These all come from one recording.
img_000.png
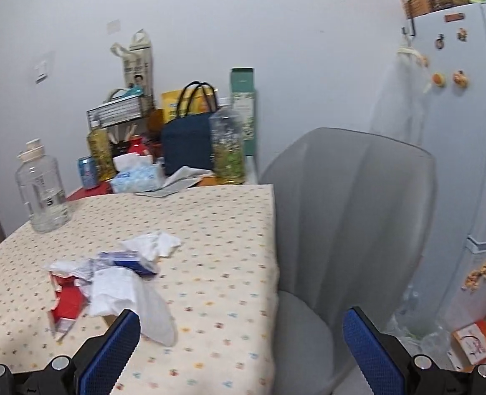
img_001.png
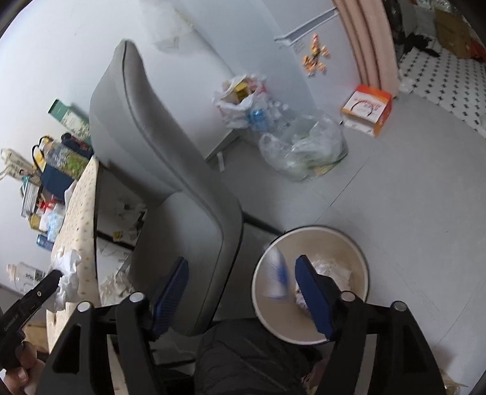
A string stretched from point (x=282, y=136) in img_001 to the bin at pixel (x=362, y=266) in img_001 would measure 67.0 centimeters.
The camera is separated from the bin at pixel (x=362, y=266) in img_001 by 29.1 centimeters.
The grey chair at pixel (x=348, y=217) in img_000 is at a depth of 54.3 centimeters.
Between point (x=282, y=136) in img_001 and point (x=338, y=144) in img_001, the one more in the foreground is point (x=338, y=144) in img_001.
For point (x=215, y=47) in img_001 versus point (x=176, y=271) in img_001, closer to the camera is point (x=176, y=271) in img_001.
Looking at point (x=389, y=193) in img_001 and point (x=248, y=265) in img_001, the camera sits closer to point (x=389, y=193) in img_001.
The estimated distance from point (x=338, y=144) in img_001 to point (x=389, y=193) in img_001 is 29.8 centimeters.
